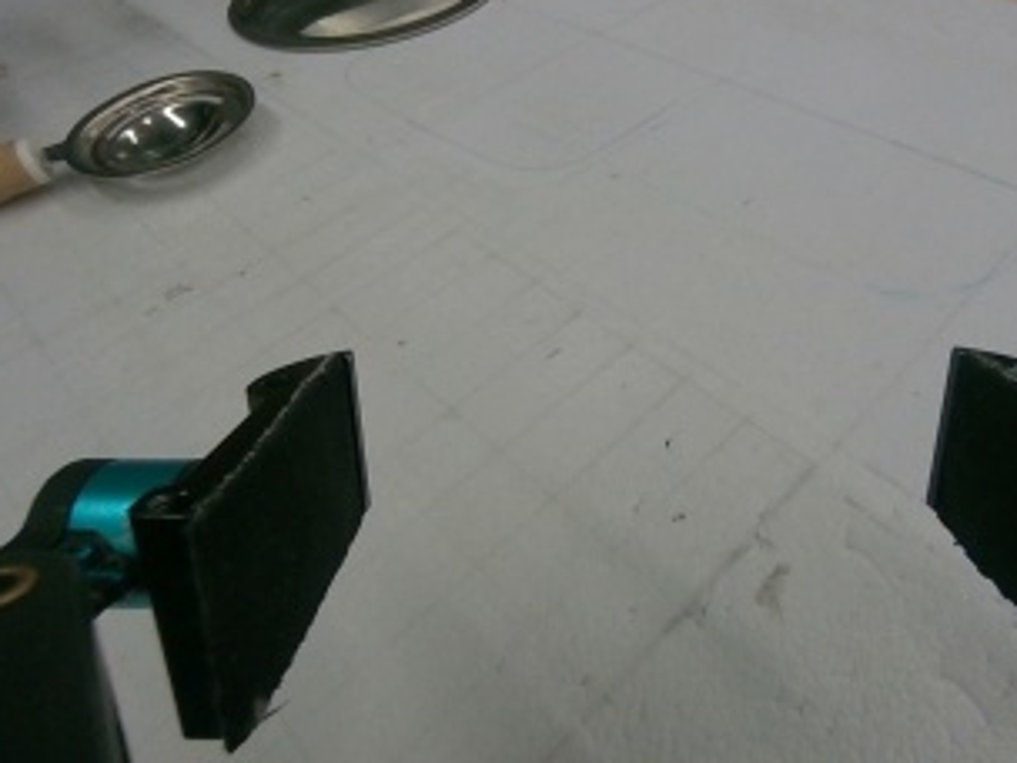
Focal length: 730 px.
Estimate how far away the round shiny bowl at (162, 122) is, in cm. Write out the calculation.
Actual size ≈ 7.3 cm
Edges: (76, 166), (246, 80)
Size in pixels = √((246 - 76)² + (166 - 80)²) = 191 px
Distance = focal length · actual size / size in pixels = 730 · 7.3 / 191 = 27.9 cm
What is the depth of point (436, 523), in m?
0.17
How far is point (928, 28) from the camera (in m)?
0.31
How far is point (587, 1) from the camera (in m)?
0.35
